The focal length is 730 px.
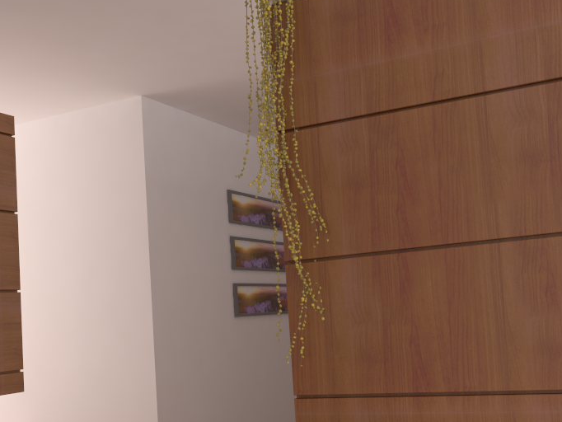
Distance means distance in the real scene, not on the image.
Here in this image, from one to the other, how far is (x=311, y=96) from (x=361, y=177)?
0.99 ft

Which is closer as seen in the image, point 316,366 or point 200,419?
point 316,366

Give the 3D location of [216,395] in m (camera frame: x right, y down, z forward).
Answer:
(-0.45, 1.28, 5.04)

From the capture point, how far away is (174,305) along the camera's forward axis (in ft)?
15.6

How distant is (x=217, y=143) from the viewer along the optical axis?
18.0 ft

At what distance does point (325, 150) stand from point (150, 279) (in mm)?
2661

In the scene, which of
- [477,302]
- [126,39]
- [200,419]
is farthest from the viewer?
[200,419]

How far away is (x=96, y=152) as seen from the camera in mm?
4887

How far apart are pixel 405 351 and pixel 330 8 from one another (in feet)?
3.39

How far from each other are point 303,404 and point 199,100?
3.15 m

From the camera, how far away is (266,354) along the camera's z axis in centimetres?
571

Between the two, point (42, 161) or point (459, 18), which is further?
point (42, 161)

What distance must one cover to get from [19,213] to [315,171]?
3.54 metres

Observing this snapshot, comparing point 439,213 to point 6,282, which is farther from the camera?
point 6,282

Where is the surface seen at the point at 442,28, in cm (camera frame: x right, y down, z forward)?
(45, -51, 204)

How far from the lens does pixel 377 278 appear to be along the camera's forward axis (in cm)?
206

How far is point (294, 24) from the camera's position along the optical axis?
226 cm

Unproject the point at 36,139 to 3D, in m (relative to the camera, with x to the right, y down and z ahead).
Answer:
(-1.66, -0.48, 5.15)

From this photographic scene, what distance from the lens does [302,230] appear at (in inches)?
86.0

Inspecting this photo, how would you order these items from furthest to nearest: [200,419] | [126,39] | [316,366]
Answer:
[200,419] → [126,39] → [316,366]

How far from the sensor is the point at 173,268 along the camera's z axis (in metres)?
4.80

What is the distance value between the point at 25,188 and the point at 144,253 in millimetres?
1123

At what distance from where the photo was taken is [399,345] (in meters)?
2.00
